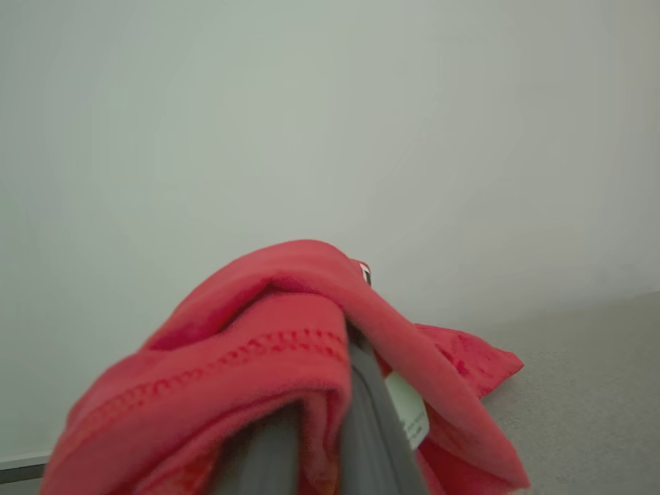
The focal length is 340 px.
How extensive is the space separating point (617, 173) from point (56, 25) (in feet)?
3.65

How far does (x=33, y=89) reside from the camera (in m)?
0.53

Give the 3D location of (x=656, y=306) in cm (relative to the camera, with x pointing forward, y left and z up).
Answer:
(51.4, -51.8, -9.3)

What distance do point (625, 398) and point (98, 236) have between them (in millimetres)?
806

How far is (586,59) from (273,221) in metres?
0.70

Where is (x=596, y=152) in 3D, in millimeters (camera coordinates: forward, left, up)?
(733, -575, 205)

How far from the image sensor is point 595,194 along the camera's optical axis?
2.489ft

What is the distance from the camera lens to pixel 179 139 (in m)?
0.60

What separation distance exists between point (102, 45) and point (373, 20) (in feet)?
1.47

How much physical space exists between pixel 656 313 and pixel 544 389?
0.29 m

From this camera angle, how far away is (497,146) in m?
0.70

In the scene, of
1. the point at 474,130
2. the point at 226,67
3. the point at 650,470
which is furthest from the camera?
the point at 474,130

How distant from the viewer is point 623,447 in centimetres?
28.2

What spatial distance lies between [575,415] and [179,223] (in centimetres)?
65.1

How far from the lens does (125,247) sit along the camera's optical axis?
62.0cm

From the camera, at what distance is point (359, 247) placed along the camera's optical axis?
705mm

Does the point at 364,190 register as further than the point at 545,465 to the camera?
Yes

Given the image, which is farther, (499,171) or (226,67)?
(499,171)

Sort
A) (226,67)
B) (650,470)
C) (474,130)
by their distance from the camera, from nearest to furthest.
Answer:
(650,470), (226,67), (474,130)

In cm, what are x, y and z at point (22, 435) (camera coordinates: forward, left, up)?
(66.4, 67.2, -40.8)

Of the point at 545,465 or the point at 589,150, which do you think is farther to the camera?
the point at 589,150

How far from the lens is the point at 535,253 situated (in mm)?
773

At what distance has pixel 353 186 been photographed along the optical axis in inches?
26.46
